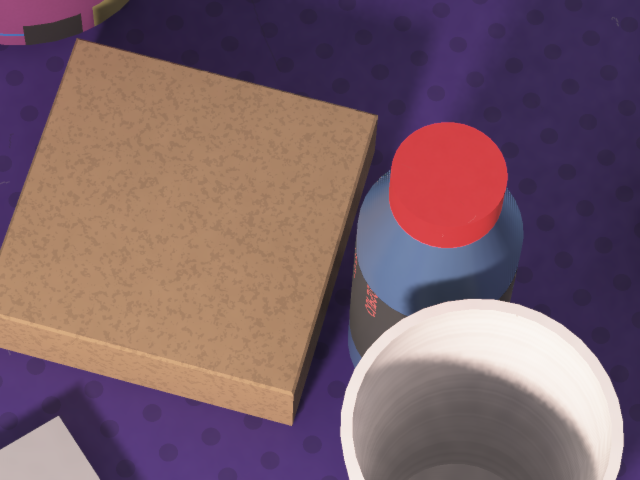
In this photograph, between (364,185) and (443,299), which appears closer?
(443,299)

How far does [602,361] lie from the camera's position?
2.567ft

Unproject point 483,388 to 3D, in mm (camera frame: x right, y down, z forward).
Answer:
(45, 41, 724)

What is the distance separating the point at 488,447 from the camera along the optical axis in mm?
752

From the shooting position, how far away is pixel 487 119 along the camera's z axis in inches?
32.09

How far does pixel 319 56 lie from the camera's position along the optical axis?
82.3 centimetres

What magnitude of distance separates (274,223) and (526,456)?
10.0cm

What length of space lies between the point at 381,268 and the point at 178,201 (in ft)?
0.30

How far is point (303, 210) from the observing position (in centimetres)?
77.2

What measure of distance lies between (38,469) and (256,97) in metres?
0.13

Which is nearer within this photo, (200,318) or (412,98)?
(200,318)

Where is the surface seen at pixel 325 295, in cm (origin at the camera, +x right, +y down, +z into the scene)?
(0.2, 1.6, 76.8)

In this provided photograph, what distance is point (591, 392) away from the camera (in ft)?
2.26

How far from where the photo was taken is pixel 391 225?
69.6cm

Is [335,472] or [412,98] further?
[412,98]

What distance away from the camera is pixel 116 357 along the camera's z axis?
29.92 inches

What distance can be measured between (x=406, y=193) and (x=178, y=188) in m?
0.11

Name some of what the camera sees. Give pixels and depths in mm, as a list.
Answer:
- box [183,230]: 769 mm
